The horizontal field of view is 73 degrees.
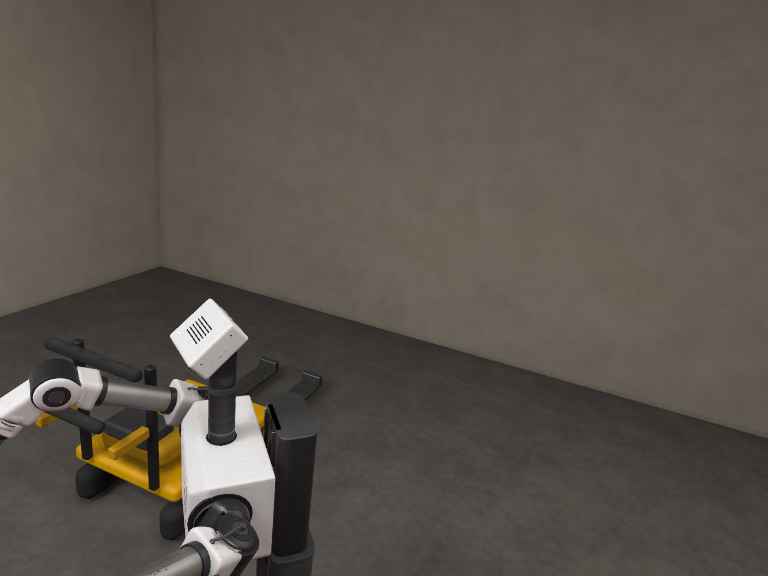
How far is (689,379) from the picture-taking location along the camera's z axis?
4009mm

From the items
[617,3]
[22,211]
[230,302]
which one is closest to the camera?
[617,3]

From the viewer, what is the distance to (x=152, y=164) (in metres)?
5.288

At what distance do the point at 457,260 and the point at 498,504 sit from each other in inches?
82.88

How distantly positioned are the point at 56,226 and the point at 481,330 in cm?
375.8

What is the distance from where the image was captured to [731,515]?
10.034ft

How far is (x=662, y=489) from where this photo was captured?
3.204 m

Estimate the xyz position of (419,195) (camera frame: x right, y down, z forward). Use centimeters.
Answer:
(29.9, -78.0, 441.2)

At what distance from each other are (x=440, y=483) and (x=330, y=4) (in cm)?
372.3

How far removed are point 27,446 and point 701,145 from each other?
456.9cm

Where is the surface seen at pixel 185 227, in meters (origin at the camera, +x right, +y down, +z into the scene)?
(-2.072, -0.632, 5.461)

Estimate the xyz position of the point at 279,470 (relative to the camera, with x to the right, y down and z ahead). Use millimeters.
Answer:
(-244, 426, 1221)

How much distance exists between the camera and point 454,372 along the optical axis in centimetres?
428.0

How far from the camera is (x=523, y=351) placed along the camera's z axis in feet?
14.592

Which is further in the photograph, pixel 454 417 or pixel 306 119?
pixel 306 119

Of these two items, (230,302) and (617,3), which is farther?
(230,302)

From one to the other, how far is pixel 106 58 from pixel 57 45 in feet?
1.497

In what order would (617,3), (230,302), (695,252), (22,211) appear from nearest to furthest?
1. (617,3)
2. (695,252)
3. (22,211)
4. (230,302)

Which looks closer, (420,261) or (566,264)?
(566,264)

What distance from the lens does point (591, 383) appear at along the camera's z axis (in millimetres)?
4304

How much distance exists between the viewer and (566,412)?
12.827ft

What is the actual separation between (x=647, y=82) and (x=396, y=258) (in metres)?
2.307

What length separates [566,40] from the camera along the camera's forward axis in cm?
369.4
